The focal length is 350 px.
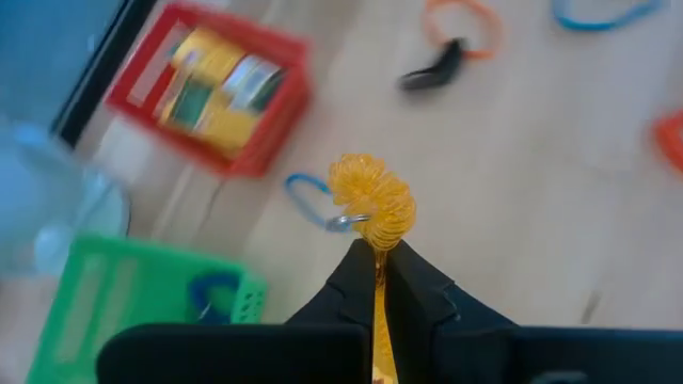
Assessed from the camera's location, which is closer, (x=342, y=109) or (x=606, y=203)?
(x=606, y=203)

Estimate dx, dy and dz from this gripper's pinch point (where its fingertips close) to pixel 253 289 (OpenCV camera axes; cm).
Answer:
(-7.3, 4.5, 12.7)

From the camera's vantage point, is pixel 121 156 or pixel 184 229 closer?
pixel 184 229

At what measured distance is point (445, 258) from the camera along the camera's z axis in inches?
9.48

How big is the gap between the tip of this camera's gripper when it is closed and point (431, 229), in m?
0.148

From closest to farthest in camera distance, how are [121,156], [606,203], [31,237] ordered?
[606,203] < [31,237] < [121,156]

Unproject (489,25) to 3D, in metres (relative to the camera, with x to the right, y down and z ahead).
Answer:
(0.116, -0.137, 0.275)

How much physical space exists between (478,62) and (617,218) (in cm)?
14.7

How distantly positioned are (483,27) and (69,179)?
1.190 feet

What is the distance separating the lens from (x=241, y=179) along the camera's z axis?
0.299 m

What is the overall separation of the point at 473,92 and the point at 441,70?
1.17 inches

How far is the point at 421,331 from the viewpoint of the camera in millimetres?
65

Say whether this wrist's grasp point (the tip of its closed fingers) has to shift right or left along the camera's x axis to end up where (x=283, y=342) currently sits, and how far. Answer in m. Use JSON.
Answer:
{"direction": "left", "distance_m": 0.016}

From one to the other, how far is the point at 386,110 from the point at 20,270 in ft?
1.150

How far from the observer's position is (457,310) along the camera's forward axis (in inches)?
2.47

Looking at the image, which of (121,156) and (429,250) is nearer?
(429,250)

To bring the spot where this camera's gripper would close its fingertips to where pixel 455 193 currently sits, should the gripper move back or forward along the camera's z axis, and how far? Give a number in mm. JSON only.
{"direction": "forward", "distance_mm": 140}

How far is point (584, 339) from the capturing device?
3.5 cm

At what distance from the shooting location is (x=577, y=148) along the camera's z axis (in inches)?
9.28

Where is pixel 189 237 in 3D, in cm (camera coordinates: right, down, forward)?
(-13.5, 3.6, 29.9)

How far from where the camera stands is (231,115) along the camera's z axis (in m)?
0.282

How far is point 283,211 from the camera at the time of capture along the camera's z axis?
282mm

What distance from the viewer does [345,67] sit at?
0.300 metres

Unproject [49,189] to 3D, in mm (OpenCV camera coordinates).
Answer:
(-226, -5, 262)

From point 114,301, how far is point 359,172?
0.283 m

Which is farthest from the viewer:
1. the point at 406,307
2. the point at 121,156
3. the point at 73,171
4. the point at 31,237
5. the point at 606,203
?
the point at 121,156

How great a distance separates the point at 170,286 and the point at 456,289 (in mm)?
283
